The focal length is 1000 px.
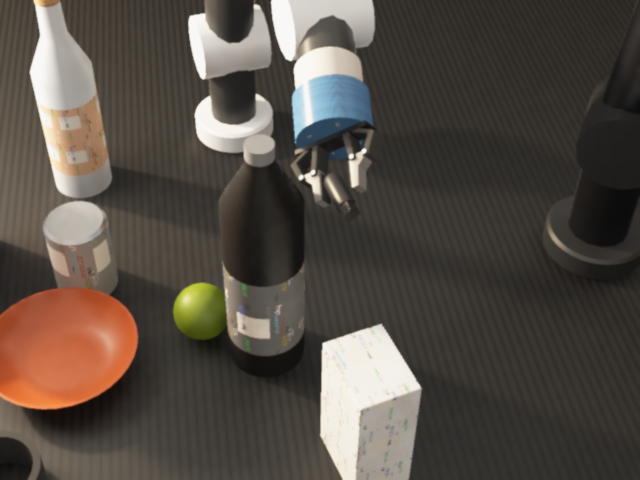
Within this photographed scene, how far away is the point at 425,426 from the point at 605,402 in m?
0.210

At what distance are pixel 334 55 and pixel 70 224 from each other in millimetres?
374

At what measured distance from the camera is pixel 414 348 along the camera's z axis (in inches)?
46.56

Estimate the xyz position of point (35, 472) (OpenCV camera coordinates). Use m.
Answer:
(-0.286, 0.234, 1.002)

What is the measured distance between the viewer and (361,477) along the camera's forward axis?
1012mm

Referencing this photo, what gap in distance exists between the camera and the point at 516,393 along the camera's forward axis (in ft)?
3.734

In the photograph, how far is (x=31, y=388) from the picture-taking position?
1.129 metres

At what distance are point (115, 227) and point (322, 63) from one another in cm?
42.6

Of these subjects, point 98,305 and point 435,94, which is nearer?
point 98,305

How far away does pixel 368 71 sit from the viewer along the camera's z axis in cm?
157.7

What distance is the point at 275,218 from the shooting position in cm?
98.4

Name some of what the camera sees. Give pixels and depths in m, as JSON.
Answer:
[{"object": "box", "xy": [368, 406], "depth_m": 0.928}, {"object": "bowl", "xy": [64, 347], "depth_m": 1.172}]

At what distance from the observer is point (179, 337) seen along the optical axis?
1.190m

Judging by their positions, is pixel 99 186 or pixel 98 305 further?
pixel 99 186

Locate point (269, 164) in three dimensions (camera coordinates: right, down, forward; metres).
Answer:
(-0.049, -0.073, 0.964)

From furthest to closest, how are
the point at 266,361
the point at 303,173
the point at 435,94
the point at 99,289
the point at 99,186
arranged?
the point at 435,94 → the point at 99,186 → the point at 99,289 → the point at 266,361 → the point at 303,173

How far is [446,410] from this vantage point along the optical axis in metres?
1.120

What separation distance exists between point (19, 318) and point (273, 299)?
13.02 inches
